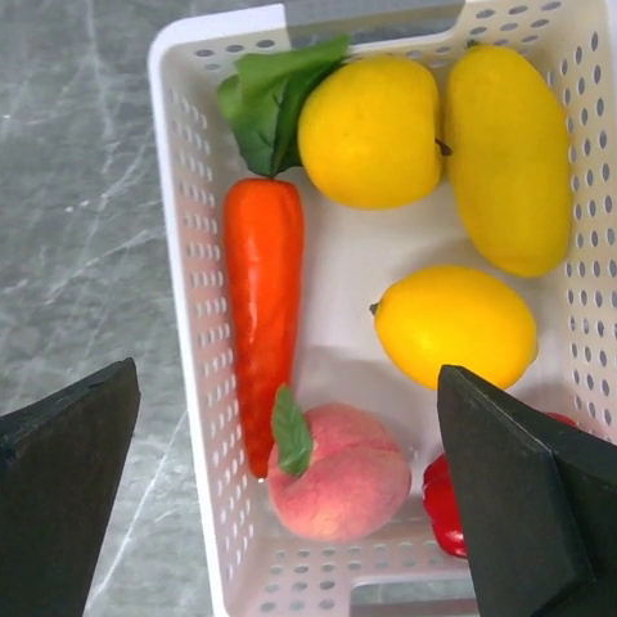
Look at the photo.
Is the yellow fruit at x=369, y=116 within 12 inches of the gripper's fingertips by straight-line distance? yes
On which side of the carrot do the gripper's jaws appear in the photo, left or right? right
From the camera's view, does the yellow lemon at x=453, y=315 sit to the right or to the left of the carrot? right
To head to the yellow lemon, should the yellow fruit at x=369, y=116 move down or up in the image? down
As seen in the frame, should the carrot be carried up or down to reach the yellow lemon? down
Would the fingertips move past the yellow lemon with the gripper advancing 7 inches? yes
